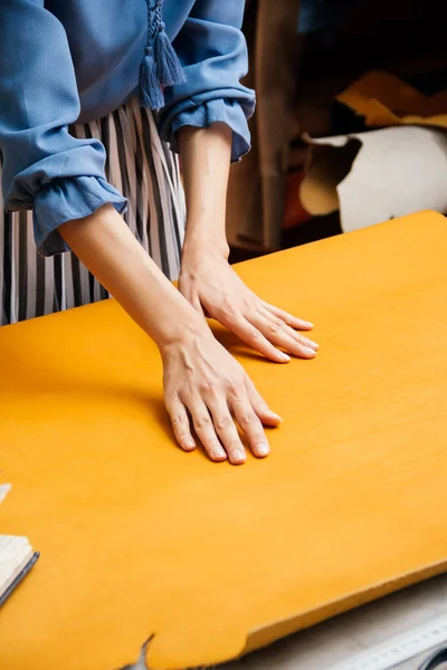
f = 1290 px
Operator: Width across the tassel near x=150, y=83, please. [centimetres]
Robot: 2.6 cm wide.
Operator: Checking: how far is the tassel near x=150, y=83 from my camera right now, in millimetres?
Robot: I'd say 1730 mm.
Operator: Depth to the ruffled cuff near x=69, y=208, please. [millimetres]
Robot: Approximately 1583 mm.
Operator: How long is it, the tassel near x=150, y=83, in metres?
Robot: It's about 0.083 m long.
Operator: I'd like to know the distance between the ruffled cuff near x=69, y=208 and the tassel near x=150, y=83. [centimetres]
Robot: approx 25.0 cm
